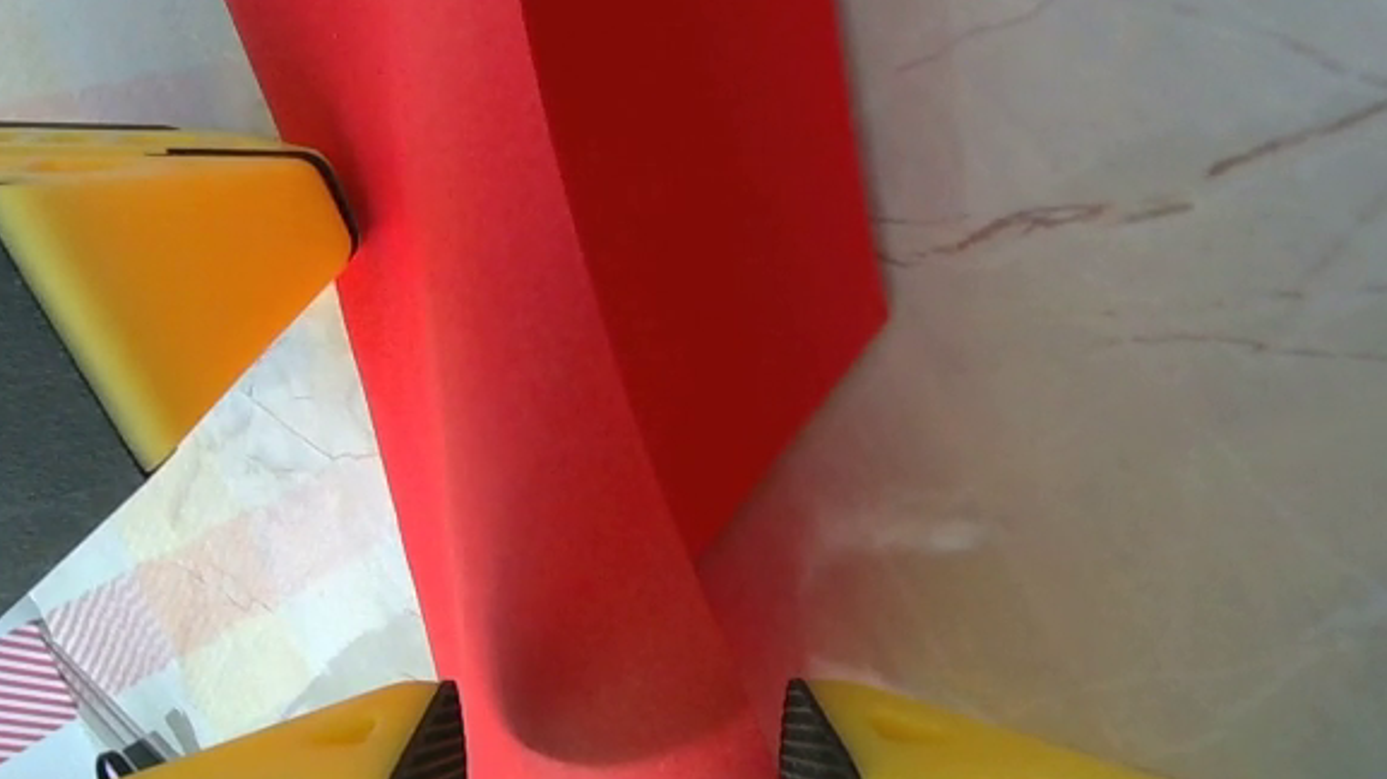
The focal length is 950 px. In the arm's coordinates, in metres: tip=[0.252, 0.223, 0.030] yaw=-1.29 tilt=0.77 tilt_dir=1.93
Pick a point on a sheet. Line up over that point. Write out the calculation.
Sheet: at (549, 395)
Spot straight below the gripper: (699, 660)
Error right in the image ≈ -0.017 m
Error up in the image ≈ 0.028 m
Image right, in the arm's axes = (cos(yaw), sin(yaw)) = (cos(-1.29), sin(-1.29)) = (0.277, -0.961)
Image up, in the arm's axes = (-sin(yaw), cos(yaw)) = (0.961, 0.277)
Move = error right · image right + error up · image up = -0.017 · (0.277, -0.961) + 0.028 · (0.961, 0.277) = (0.022, 0.024) m
Target = tip + move = (0.252, 0.223) + (0.022, 0.024) = (0.274, 0.247) m
Distance to move = √(0.022² + 0.024²) = 0.033 m
Already lined up (within 0.02 m)? 0.033 ≥ 0.02, so no
